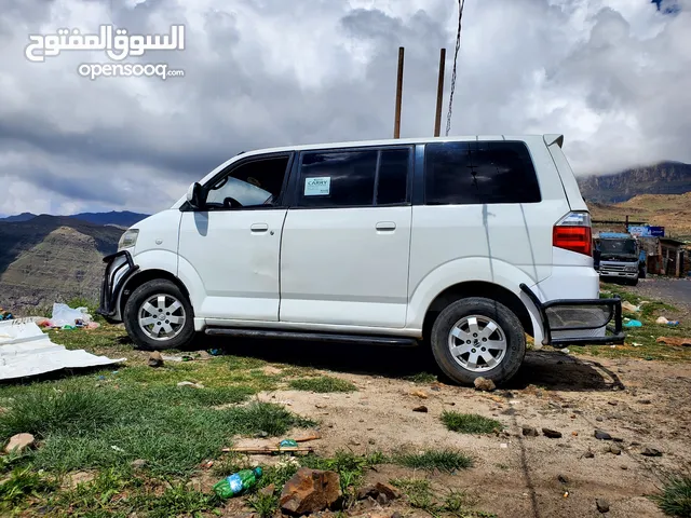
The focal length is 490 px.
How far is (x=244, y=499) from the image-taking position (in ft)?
7.33

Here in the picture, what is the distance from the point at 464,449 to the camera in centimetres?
297

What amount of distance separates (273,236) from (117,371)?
6.47 ft

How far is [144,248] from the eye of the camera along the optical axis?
5609 mm

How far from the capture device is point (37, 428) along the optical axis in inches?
110

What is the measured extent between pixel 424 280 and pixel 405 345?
653mm

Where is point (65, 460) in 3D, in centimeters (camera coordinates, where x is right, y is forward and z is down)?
(-141, 245, 101)

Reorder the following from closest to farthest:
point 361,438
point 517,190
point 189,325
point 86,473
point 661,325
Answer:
point 86,473, point 361,438, point 517,190, point 189,325, point 661,325

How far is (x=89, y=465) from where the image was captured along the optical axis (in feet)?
8.01

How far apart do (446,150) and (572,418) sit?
2.56 meters

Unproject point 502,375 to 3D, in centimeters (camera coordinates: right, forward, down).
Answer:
(140, 436, 104)

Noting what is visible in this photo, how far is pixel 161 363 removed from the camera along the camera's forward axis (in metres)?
4.91

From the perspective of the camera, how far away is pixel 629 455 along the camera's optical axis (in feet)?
9.65

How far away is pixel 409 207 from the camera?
4.66m

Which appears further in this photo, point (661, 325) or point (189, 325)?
point (661, 325)

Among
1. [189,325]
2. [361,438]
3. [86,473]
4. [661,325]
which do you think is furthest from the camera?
[661,325]

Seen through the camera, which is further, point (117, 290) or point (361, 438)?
point (117, 290)

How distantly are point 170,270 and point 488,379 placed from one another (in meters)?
3.55

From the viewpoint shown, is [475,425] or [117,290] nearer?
[475,425]

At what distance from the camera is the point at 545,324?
4242 millimetres

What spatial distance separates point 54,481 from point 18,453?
39 centimetres

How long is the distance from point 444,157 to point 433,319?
1.58 metres

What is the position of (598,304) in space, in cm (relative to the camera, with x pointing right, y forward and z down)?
(218, 421, 40)
